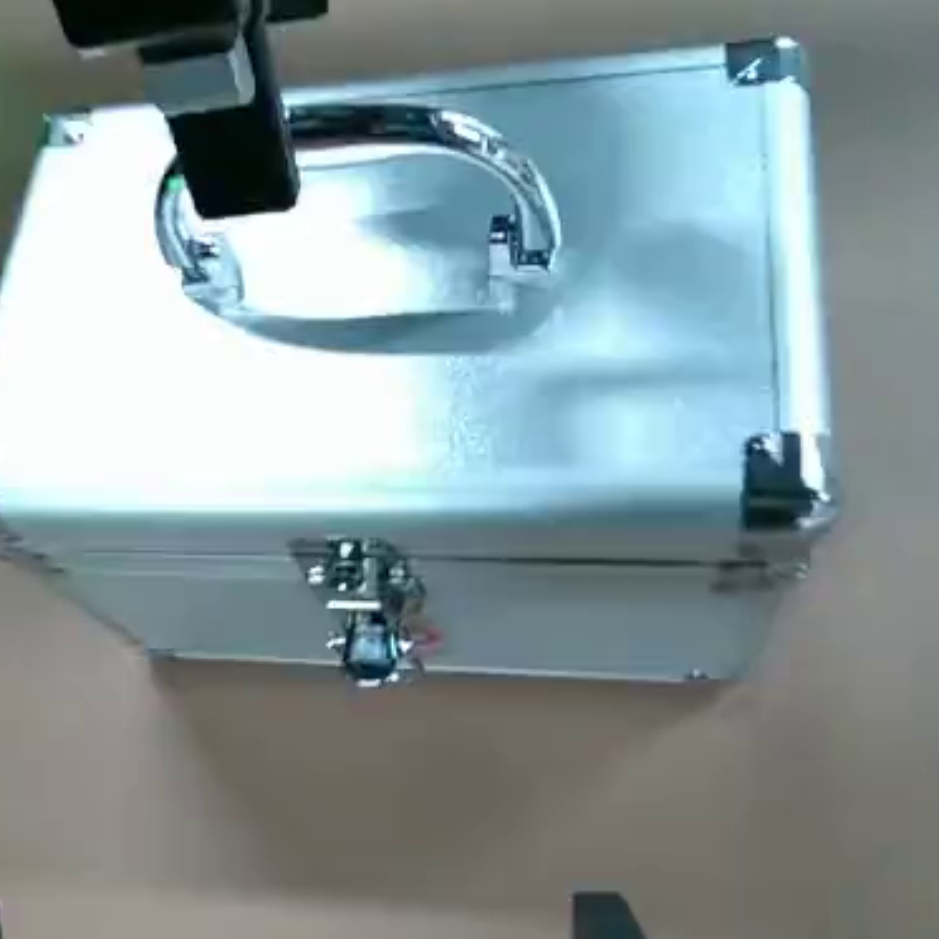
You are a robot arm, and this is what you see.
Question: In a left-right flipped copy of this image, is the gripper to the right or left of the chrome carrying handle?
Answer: right

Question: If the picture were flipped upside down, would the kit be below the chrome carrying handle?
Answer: no

